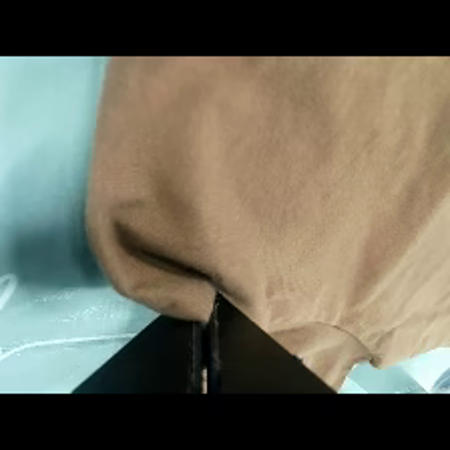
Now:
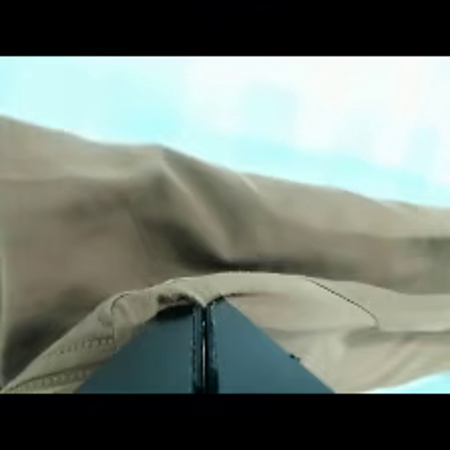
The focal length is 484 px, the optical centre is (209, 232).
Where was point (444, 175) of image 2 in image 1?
out of view
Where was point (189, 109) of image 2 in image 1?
out of view
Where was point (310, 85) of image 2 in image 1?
out of view
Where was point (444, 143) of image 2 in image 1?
out of view
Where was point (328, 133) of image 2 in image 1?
out of view
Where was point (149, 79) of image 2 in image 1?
out of view
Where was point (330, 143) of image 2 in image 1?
out of view
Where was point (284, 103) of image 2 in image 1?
out of view
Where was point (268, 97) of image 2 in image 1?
out of view
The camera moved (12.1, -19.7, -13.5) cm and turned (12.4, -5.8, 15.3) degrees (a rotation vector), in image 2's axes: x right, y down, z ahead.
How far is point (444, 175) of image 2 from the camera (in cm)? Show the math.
In image 1: out of view, so can't triangulate
Depth ≈ 38.0 cm
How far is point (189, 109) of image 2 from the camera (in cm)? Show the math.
In image 1: out of view, so can't triangulate
Depth ≈ 24.0 cm
